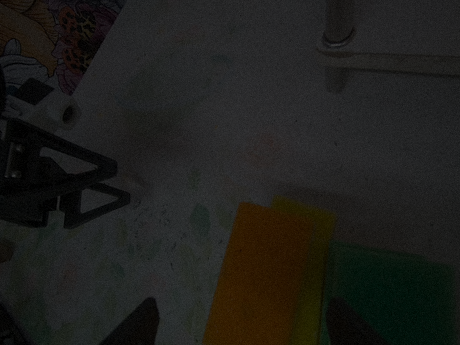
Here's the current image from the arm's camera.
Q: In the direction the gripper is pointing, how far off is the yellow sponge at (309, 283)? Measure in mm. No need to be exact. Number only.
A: 56
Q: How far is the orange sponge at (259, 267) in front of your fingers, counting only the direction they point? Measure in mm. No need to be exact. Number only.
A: 58
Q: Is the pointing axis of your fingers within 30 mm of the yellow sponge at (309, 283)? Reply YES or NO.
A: NO
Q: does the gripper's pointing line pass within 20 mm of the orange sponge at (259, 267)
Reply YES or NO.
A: NO
